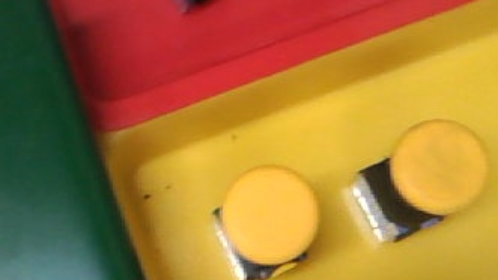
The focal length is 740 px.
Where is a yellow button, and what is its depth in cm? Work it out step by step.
Pixel: (440, 161)
Edge pixels: (397, 145), (481, 187)
Span in the image = sqrt((481 - 397)^2 + (187 - 145)^2) = 94 px
Real span ≈ 3.5 cm
Distance from the camera = focal length * real span / span in the image = 740 * 3.5 / 94 = 27.6 cm
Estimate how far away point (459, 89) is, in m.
0.375
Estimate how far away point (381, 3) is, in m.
0.354
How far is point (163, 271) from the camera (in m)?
0.352
